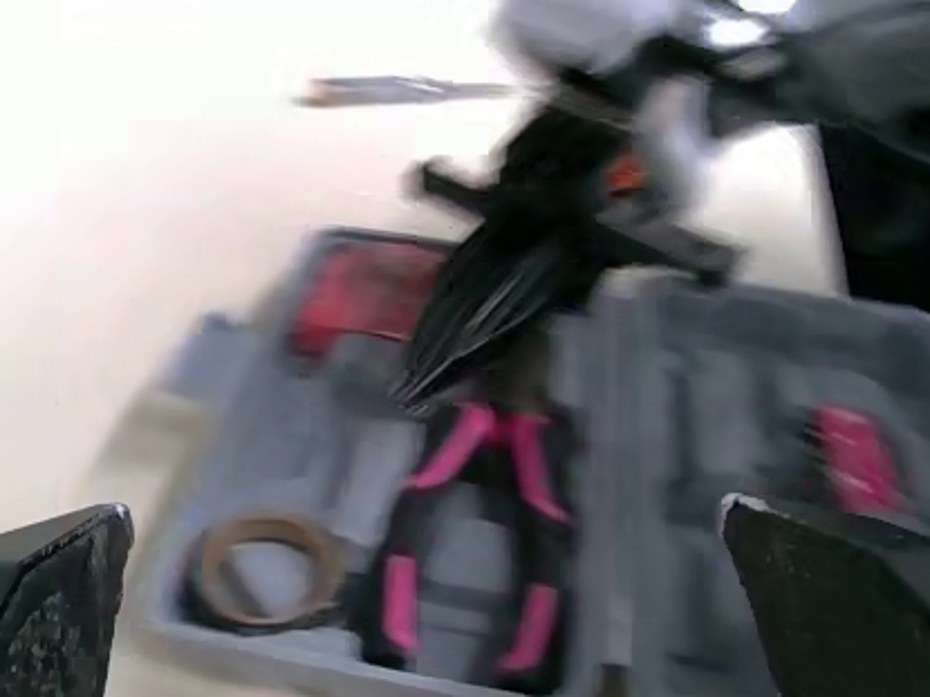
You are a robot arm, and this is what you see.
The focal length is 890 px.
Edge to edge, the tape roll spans 5 cm.
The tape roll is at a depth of 24 cm.
